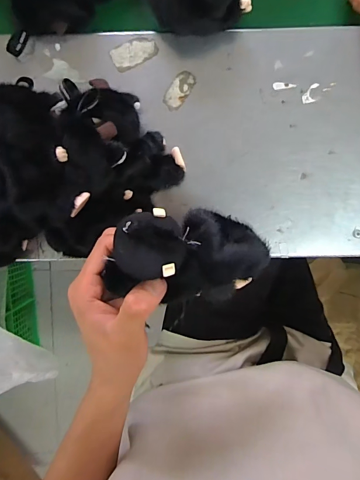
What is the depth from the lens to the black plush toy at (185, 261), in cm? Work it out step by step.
Edges: (106, 259), (270, 259)
True size across the line of sight ≈ 12.7 cm
Size in pixels = 270 - 106 = 164 px
Focal length ≈ 350 px
Distance from the camera = focal length · true size / size in pixels = 350 · 12.7 / 164 = 27.1 cm
